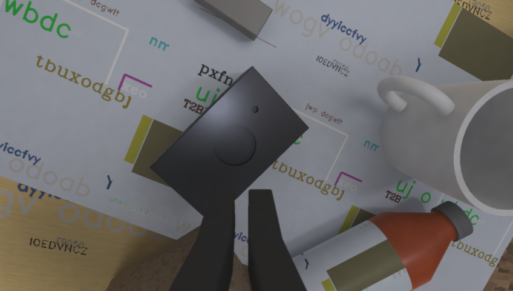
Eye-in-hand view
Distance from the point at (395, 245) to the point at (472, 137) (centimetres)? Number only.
11.7
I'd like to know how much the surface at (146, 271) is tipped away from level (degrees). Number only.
90
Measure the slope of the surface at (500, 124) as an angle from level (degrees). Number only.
88
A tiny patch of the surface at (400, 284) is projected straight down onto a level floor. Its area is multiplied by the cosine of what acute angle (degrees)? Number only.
7
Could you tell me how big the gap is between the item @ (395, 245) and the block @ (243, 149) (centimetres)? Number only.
7.2
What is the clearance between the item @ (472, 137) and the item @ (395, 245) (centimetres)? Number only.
1.5
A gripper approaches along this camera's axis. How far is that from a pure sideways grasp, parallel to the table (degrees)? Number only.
78
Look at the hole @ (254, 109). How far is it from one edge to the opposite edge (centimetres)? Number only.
0.4
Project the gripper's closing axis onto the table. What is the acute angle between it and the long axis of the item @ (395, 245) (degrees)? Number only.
25
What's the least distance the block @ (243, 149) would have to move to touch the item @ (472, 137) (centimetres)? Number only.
6.2
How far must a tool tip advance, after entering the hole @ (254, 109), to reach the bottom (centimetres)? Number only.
0.7
